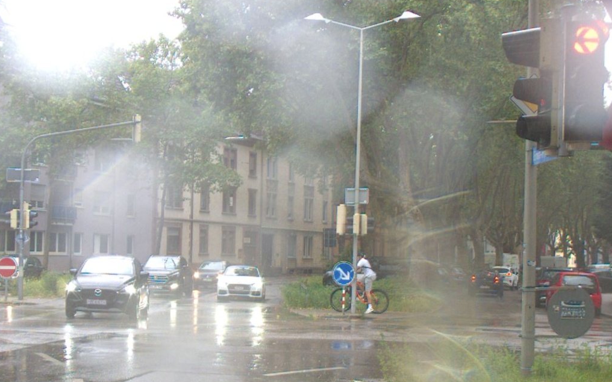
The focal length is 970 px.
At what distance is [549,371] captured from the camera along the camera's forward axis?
11.6m

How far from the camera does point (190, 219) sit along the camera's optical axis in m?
76.3

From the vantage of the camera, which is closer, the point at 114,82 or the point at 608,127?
the point at 608,127

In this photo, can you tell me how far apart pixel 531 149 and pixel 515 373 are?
183 inches

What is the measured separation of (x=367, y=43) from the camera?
1286 inches

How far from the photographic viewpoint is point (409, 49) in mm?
35659

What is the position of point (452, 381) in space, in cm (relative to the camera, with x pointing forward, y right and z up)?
(1079, 161, -200)

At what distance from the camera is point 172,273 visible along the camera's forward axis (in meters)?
38.0

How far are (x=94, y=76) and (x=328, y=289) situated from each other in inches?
1031

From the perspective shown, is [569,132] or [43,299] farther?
[43,299]

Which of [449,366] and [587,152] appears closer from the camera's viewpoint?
[587,152]

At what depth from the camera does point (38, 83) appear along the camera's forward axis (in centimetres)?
5137

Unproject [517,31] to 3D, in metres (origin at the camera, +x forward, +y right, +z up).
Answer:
(7.45, 1.57, 1.13)

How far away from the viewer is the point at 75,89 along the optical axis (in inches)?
2077

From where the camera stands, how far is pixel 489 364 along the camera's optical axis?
11.8 metres

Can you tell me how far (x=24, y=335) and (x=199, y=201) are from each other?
49021 mm

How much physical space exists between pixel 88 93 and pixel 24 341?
89.8 feet

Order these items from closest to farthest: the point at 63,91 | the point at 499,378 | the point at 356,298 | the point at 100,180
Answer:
the point at 499,378 → the point at 356,298 → the point at 63,91 → the point at 100,180

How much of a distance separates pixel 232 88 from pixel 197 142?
26.7 metres

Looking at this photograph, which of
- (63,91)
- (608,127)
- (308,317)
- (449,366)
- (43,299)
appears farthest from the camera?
(63,91)

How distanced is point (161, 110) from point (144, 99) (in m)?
1.57

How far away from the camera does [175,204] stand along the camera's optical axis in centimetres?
7466

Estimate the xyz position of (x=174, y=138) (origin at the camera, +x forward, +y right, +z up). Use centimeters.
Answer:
(6313, -853, 329)
